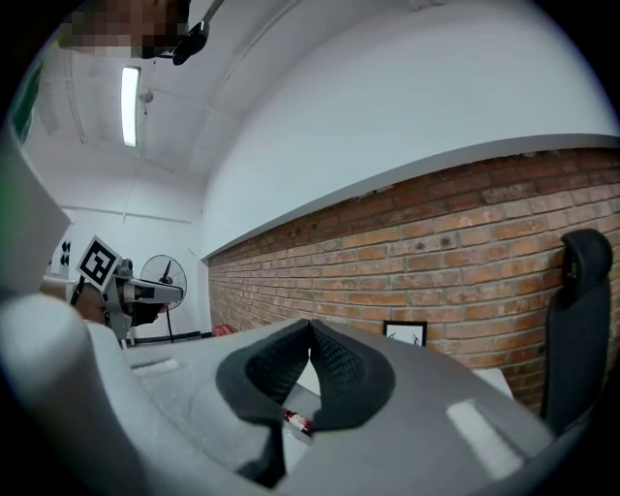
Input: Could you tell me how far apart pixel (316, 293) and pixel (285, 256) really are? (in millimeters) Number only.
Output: 305
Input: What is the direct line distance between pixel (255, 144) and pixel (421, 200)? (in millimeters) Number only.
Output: 1273
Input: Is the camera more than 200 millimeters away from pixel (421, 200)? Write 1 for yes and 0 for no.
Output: 1
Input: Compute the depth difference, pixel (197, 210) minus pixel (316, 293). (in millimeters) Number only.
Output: 1713
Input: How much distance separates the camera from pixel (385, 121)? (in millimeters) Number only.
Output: 384
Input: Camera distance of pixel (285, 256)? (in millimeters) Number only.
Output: 874
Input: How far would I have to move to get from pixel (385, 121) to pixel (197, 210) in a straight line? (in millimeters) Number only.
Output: 3239
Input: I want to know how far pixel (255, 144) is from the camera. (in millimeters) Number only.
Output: 1052
